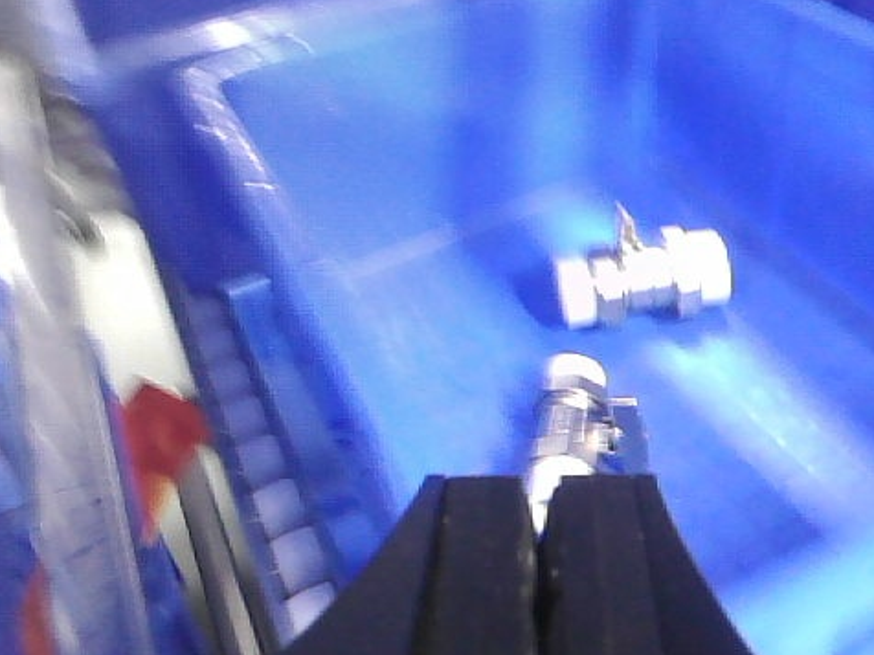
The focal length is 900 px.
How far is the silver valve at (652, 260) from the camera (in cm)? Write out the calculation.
Physical span ≈ 9.8 cm
Endpoints: (554, 271), (728, 253)
Span in pixels = √((728 − 554)² + (271 − 253)²) = 175 px
Distance = focal length × physical span ÷ span in pixels = 900 × 9.8 ÷ 175 = 50.4 cm
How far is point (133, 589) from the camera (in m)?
0.424
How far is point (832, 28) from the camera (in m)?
0.474
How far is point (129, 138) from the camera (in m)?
0.523
